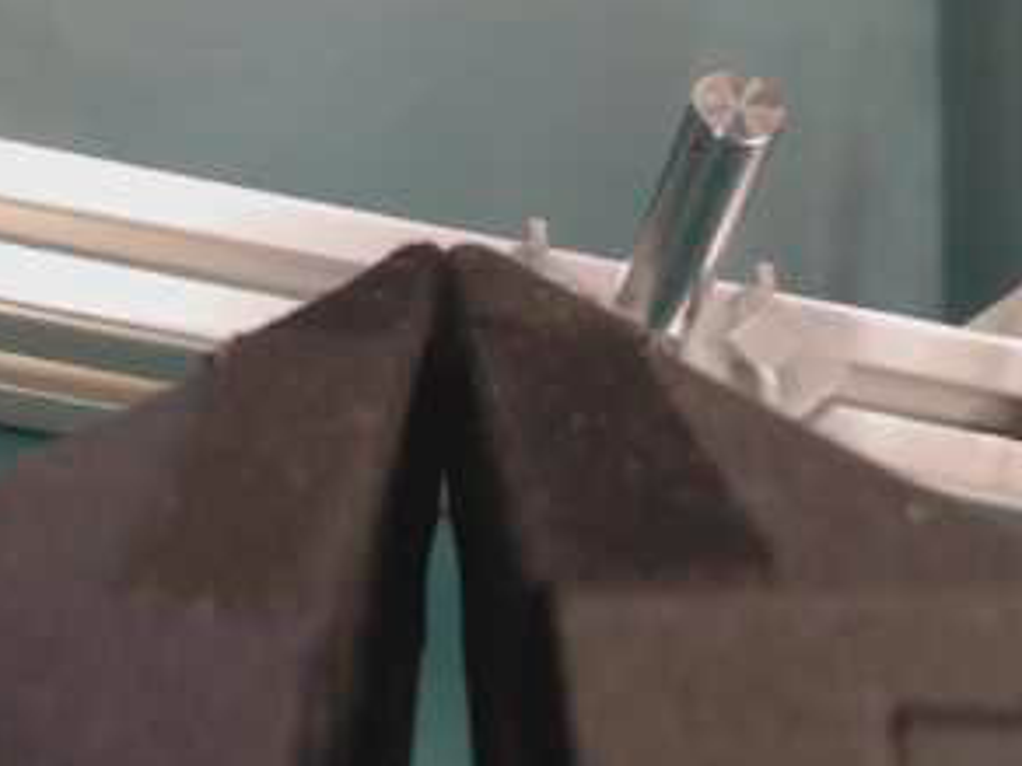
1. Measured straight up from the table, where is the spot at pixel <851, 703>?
21.9 cm
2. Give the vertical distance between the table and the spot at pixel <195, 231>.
2.3 cm
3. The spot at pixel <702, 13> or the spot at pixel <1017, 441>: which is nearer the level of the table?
The spot at pixel <702, 13>
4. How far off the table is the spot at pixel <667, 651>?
21.7 cm
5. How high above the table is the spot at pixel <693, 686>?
21.8 cm
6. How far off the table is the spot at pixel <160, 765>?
21.7 cm
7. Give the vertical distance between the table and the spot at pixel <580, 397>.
19.9 cm
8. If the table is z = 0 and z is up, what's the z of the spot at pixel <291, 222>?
2.2 cm
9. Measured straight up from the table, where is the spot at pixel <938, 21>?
0.0 cm
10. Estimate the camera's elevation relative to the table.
27.4 cm
